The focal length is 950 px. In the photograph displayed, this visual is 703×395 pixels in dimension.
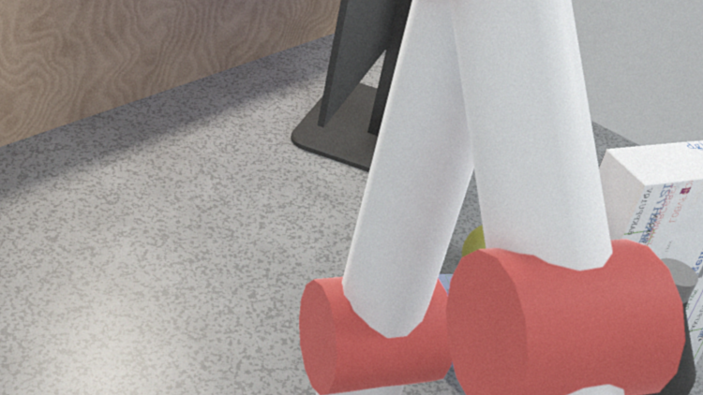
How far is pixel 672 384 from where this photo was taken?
0.649 metres

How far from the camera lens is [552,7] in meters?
0.495

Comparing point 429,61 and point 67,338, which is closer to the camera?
point 429,61

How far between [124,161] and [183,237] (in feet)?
0.532

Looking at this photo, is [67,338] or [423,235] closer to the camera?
[423,235]

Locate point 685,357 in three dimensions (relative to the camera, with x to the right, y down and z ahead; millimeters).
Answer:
(233, 111, 653)

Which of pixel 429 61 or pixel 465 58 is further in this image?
pixel 429 61

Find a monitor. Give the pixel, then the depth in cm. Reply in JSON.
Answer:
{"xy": [351, 57], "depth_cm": 107.7}

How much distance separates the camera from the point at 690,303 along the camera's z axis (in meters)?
0.938

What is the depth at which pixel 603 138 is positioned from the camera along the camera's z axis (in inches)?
57.39

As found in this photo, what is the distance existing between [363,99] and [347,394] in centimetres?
73.7

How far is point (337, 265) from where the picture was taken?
3.548 ft

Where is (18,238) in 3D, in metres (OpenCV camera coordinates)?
(-0.356, 0.044, 1.021)

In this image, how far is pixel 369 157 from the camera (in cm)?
126.7

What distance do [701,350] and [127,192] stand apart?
67.3 centimetres

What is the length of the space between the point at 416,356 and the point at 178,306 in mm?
363

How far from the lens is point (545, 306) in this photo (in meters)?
0.456

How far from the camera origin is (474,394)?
19.68 inches
